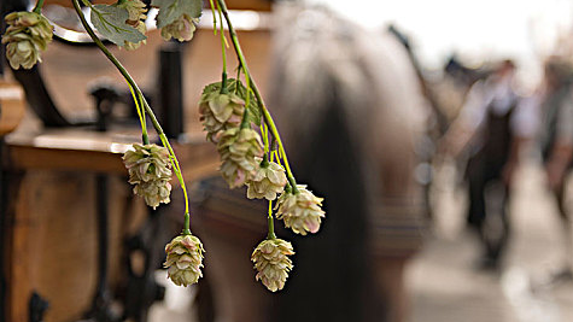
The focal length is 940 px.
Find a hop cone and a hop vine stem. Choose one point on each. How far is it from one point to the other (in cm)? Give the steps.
Hop cone: pixel (150, 173), depth ≈ 67.3 cm
Hop vine stem: pixel (138, 92), depth ≈ 71.0 cm
Difference across the image ≈ 6.3 cm
Depth difference = 71.0 − 67.3 = 3.7 cm
Distance = √(difference across the image² + depth difference²) = √(6.3² + 3.7²) = 7.3 cm
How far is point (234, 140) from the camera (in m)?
0.633
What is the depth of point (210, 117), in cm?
64.4
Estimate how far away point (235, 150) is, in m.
0.629
